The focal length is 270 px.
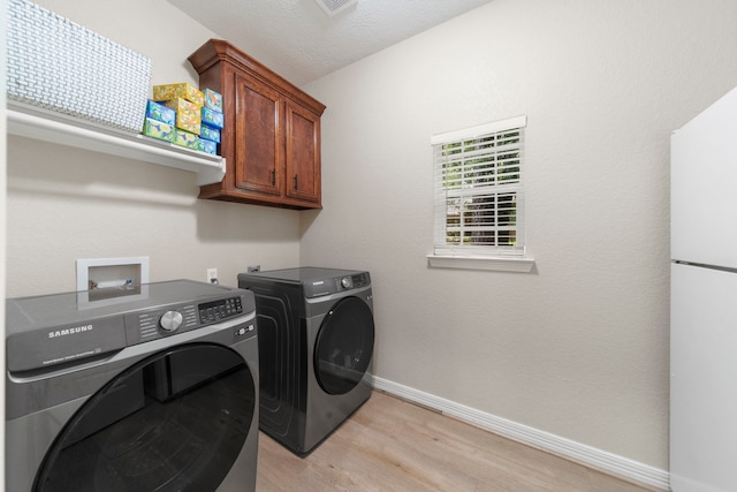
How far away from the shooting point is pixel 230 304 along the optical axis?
1.05 metres

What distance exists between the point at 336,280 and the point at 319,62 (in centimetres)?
174

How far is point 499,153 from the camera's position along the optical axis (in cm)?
163

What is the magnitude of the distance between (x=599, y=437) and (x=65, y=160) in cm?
292

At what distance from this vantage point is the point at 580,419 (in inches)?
56.0

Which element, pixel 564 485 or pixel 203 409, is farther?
pixel 564 485

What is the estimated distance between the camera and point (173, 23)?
1.65 metres

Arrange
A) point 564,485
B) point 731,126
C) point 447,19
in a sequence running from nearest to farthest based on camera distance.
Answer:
1. point 731,126
2. point 564,485
3. point 447,19

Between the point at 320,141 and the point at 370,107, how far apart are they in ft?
1.69

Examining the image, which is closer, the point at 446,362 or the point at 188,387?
the point at 188,387

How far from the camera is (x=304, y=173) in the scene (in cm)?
216

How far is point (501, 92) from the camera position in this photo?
1602 mm

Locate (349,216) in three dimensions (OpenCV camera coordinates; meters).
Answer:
(-0.15, -0.24, 2.21)

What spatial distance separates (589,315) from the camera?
1.40 metres

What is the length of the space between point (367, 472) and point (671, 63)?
2.37 metres

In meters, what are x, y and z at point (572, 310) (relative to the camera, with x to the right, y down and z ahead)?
(1.07, 0.34, 1.43)

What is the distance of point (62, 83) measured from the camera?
102 cm

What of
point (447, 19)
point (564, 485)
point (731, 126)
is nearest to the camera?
point (731, 126)

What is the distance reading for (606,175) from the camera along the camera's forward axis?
1.35 metres

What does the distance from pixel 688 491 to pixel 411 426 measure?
1171 millimetres

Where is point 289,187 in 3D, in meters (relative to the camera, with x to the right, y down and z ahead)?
(-0.58, -0.43, 2.02)

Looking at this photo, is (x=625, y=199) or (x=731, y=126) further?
(x=625, y=199)

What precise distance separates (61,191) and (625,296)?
2.72m
